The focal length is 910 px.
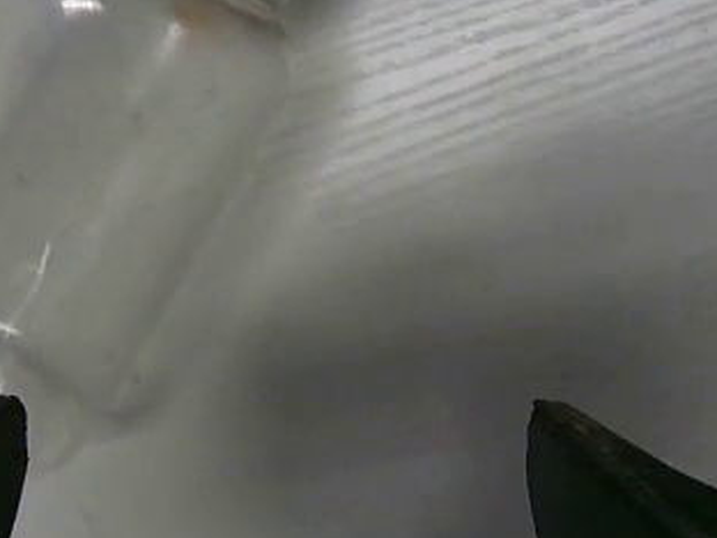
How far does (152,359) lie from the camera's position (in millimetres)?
232

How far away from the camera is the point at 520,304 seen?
0.212 m

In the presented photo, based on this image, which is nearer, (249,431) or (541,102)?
(541,102)

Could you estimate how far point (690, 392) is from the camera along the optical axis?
0.207 m

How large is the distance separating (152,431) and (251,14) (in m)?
0.109

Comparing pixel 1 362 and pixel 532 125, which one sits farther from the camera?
pixel 1 362

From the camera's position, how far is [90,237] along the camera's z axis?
23.1 cm

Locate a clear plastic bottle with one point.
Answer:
(47, 171)

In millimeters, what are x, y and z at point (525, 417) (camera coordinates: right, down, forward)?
(39, 35, 216)

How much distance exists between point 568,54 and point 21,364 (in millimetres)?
160

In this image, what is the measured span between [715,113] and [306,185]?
9.1 centimetres

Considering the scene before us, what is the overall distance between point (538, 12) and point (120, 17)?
0.324 feet

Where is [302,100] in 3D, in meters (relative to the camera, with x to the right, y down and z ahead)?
(-0.013, -0.040, 0.215)

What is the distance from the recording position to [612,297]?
208 millimetres

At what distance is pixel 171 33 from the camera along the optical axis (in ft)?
0.716

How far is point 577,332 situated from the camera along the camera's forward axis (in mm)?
210

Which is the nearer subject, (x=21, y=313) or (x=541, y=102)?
(x=541, y=102)

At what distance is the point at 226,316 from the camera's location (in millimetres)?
227
